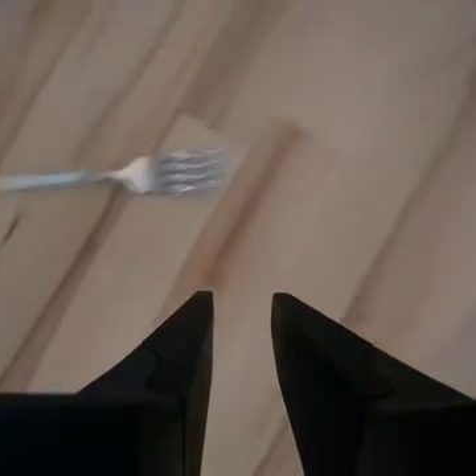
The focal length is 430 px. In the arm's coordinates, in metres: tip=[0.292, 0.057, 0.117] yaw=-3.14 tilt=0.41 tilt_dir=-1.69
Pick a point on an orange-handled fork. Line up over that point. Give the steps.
Orange-handled fork: at (62, 179)
Going straight down, the gripper lands at: (217, 289)
Offset right in the picture ≈ -0.083 m
Offset up in the picture ≈ 0.059 m
Picture right, in the arm's axes = (cos(yaw), sin(yaw)) = (cos(-3.14), sin(-3.14)) = (-1.000, -0.002)
Picture up, in the arm's axes = (-sin(yaw), cos(yaw)) = (0.002, -1.000)
Move = offset right × picture right + offset up × picture up = -0.083 × (-1.000, -0.002) + 0.059 × (0.002, -1.000) = (0.083, -0.059) m
Goal = tip + move = (0.292, 0.057) + (0.083, -0.059) = (0.375, -0.002) m
Length of the move = √(0.083² + (-0.059)²) = 0.102 m
Lined up before moving (within 0.02 m)? 0.102 ≥ 0.02, so no
